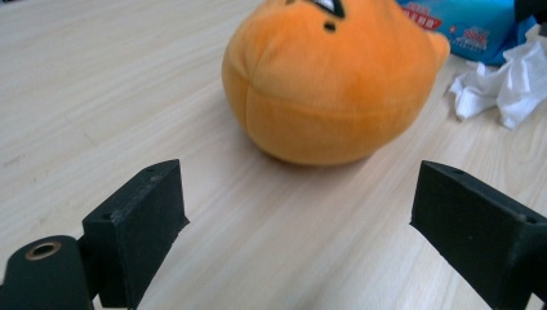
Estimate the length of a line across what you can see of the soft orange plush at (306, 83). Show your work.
True size ≈ 12.4 cm
Edge pixels: (223, 83), (432, 83)
Size in the image = 432 − 223 = 209 px
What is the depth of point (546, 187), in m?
0.21
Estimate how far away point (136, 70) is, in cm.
26.3
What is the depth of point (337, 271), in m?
0.16
